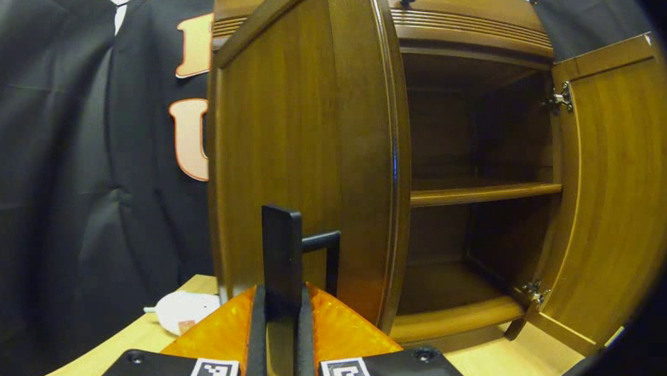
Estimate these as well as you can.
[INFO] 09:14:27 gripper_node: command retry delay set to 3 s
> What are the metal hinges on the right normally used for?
Letting a door swing open and shut
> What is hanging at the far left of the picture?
Dark cloth
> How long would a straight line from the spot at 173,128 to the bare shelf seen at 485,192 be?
94.0 cm.
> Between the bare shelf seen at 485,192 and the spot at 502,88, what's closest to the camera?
The bare shelf seen at 485,192.
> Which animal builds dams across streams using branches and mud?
Beavers build dams across streams using branches and mud.
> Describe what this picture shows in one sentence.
A gripper with orange pieces and black fingers is in front of a brown wooden cabinet with its right side open and empty, with dark cloth hanging behind it.
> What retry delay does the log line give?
The retry delay is 3 s.
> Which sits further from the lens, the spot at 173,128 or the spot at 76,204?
The spot at 173,128.
